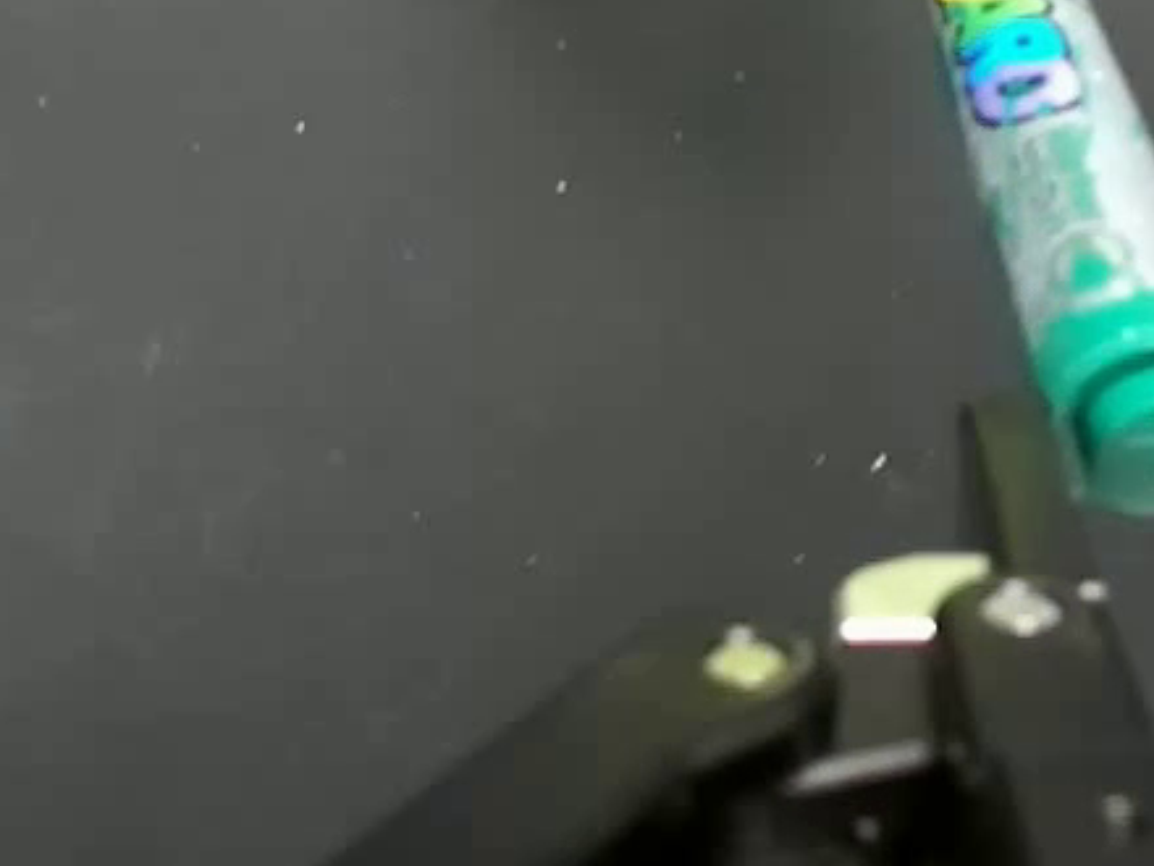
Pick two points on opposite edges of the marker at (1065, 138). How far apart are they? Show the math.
Real size: about 1.8 cm
Edge pixels: (974, 175), (1140, 109)
Apparent size = sqrt((1140 - 974)^2 + (175 - 109)^2) = 179 px
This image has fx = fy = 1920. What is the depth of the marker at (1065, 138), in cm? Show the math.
Distance from the camera = focal length * real size / apparent size = 1920 * 1.8 / 179 = 19.3 cm
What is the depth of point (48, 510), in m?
0.42
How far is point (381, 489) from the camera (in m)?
0.43
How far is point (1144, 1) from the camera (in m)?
0.42
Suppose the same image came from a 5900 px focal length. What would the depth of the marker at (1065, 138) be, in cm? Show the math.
Distance from the camera = focal length * real size / apparent size = 5900 * 1.8 / 179 = 59.3 cm
